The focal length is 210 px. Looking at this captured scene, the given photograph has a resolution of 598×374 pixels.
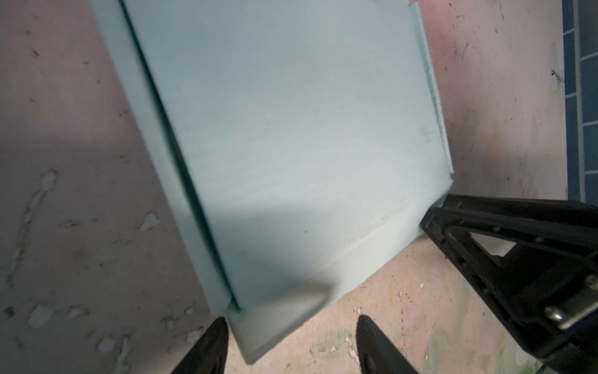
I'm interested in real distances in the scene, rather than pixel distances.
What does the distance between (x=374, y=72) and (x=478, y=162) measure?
0.22 m

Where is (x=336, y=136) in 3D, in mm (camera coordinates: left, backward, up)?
(-21, -96, 28)

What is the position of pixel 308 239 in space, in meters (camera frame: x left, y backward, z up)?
(-0.007, -0.089, -0.014)

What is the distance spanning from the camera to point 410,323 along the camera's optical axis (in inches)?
7.25

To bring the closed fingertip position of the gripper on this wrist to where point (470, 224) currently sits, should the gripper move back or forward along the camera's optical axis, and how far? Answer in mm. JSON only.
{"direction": "forward", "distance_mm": 25}

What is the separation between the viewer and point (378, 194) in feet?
0.35

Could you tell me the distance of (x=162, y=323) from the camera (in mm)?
100

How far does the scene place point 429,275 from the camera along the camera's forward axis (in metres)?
0.20

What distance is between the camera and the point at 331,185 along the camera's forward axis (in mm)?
94

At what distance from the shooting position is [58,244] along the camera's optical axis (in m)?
0.08

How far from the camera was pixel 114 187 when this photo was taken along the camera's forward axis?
0.303 feet

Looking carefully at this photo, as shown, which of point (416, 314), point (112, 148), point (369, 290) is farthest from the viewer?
point (416, 314)

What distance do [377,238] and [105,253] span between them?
127 millimetres

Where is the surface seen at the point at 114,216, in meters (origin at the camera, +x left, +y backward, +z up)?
(0.078, -0.092, -0.005)

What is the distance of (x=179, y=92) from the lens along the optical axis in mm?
68

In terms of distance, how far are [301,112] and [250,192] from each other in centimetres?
3.9

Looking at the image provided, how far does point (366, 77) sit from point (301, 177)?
6.2 centimetres

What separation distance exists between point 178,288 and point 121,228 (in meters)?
0.04

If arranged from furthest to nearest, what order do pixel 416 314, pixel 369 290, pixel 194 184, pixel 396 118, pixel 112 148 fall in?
pixel 416 314 → pixel 369 290 → pixel 396 118 → pixel 112 148 → pixel 194 184

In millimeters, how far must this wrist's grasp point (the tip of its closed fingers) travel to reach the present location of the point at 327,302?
24

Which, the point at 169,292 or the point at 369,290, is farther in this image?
the point at 369,290

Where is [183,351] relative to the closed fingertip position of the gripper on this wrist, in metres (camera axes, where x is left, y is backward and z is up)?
(0.052, -0.010, -0.017)

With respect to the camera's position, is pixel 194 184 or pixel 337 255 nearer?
pixel 194 184

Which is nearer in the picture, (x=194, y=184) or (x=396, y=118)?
(x=194, y=184)

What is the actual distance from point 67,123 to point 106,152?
0.02 meters

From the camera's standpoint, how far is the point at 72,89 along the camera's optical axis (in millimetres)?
87

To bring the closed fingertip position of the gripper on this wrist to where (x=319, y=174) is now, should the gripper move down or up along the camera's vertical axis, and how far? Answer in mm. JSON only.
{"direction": "up", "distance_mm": 63}
